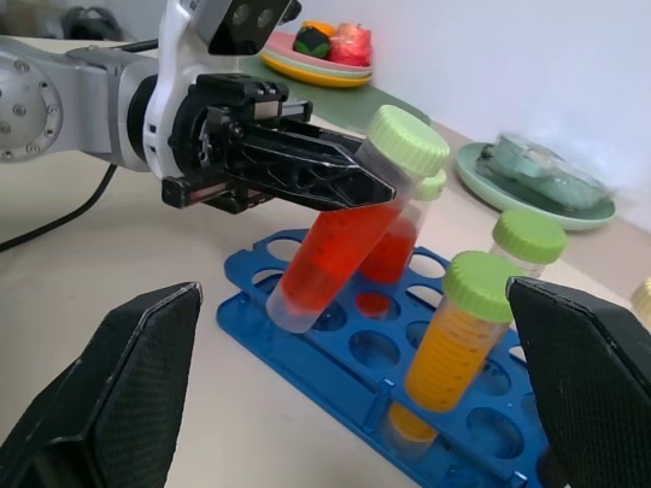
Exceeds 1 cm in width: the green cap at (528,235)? yes
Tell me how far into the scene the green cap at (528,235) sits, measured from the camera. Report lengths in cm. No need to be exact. 23 cm
